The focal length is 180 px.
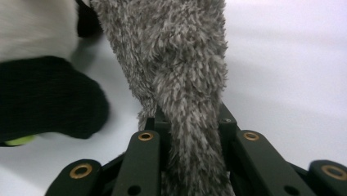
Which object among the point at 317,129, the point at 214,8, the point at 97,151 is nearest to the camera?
the point at 214,8

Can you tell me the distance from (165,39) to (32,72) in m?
0.099

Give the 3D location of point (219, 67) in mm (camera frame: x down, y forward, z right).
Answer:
(-13, 74, 19)

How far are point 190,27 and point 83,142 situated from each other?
14.5 centimetres

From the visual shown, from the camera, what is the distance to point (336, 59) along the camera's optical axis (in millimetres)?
132

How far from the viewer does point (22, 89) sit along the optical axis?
0.114 metres

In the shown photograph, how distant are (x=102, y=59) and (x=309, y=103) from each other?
19.3 cm

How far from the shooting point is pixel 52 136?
17.4 centimetres

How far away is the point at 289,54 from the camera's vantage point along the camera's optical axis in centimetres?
14.2

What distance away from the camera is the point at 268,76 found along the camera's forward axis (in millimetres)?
139

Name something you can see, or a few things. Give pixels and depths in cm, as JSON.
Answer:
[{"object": "black paw", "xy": [45, 98], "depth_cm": 12.0}, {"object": "grey fuzzy cloth", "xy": [180, 61], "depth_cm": 7.7}]

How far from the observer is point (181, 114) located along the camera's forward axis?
0.072m

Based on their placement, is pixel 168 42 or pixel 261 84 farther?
pixel 261 84

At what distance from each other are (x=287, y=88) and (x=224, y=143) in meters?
0.092

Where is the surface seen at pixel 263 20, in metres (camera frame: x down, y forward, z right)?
(-0.070, 0.158, 0.081)

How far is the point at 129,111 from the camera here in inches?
6.39

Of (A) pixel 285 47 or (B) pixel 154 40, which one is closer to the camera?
(B) pixel 154 40

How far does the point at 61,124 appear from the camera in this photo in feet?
0.419
